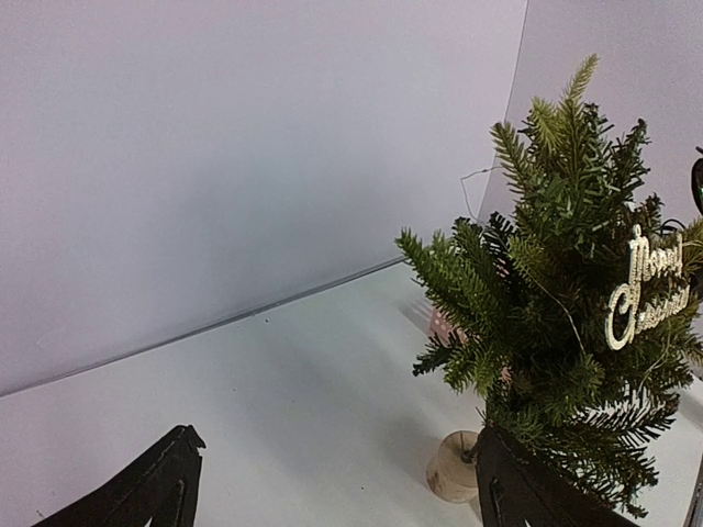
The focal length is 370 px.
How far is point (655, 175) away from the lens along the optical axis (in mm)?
565

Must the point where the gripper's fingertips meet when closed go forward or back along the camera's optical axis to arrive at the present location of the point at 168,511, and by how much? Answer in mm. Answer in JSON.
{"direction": "back", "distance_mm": 18}

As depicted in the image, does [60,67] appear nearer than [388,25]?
Yes

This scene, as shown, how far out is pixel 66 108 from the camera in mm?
297

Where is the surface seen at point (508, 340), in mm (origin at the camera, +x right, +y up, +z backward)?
(102, -51, -212)

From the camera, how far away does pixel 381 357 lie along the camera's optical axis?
1.752ft

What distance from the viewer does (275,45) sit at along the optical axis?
1.340ft

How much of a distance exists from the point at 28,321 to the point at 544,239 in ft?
1.818

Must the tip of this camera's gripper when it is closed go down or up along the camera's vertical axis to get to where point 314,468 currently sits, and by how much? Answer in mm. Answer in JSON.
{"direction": "down", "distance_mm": 184}

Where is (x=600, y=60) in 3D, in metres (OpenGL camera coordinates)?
(0.537, 0.408, -0.576)

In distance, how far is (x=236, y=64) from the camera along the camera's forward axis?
393 millimetres

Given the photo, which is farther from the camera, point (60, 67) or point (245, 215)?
point (245, 215)

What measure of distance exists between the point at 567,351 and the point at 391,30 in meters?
0.513

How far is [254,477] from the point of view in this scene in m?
0.355

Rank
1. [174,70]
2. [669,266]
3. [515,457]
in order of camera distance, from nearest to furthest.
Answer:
[515,457]
[669,266]
[174,70]

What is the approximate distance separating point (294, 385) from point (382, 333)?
172mm

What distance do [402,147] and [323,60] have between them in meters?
0.234

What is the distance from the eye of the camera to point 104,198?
0.375 metres

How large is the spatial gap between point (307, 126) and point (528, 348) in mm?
412

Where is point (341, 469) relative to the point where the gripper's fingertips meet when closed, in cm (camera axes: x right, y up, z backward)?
(0.0, -18.7, -28.5)

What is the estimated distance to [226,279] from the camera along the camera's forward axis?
548mm

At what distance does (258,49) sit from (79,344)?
1.517ft

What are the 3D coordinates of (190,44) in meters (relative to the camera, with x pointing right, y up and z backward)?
(-0.168, 0.237, -0.348)

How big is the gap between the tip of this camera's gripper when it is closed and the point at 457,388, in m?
0.098

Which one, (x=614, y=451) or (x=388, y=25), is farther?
(x=388, y=25)

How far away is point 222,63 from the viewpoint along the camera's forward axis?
0.382 meters

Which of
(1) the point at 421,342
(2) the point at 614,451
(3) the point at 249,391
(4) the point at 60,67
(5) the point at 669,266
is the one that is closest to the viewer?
(5) the point at 669,266
